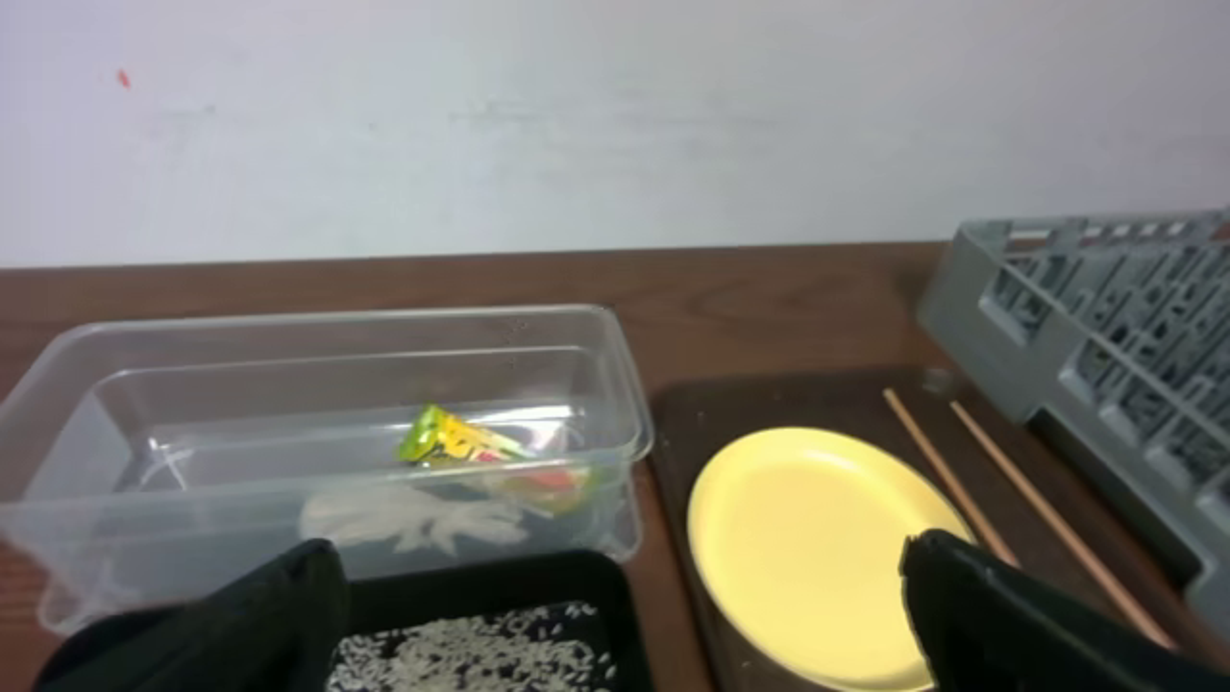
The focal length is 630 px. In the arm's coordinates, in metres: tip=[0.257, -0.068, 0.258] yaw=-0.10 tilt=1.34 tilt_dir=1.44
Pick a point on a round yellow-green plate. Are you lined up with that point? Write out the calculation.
Round yellow-green plate: pixel (810, 506)
Spot straight below the gripper: below the picture
Offset right in the picture ≈ 0.164 m
Offset up in the picture ≈ 0.207 m
Picture right, in the arm's axes = (cos(yaw), sin(yaw)) = (cos(-0.10), sin(-0.10)) = (0.995, -0.100)
Picture up, in the arm's axes = (-sin(yaw), cos(yaw)) = (0.100, 0.995)
Move = offset right × picture right + offset up × picture up = 0.164 × (0.995, -0.100) + 0.207 × (0.100, 0.995) = (0.184, 0.190) m
Goal = tip + move = (0.257, -0.068) + (0.184, 0.190) = (0.441, 0.122) m
Length of the move = √(0.184² + 0.190²) = 0.264 m
Lined up (within 0.02 m)? 0.264 ≥ 0.02, so no
